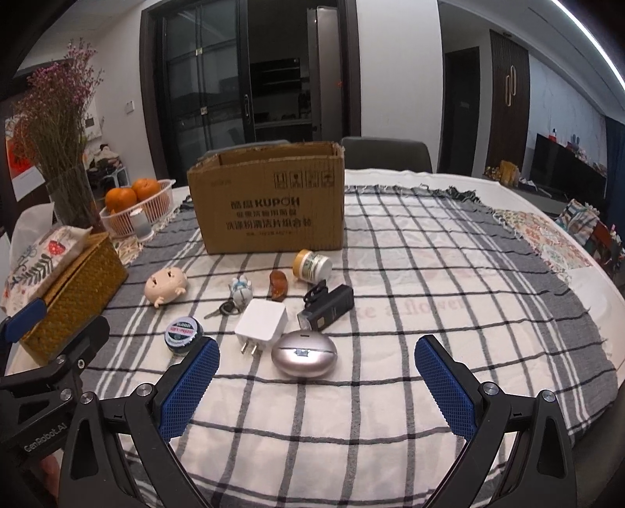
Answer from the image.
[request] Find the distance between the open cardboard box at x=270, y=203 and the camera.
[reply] 32.9 centimeters
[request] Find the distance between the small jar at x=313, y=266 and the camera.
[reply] 30.0 centimeters
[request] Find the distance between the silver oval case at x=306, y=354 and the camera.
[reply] 20.8 centimeters
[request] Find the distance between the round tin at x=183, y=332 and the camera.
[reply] 23.9 centimeters
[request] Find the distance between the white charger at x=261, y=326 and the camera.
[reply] 24.3 centimeters
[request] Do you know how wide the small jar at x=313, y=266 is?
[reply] 5.2 centimeters
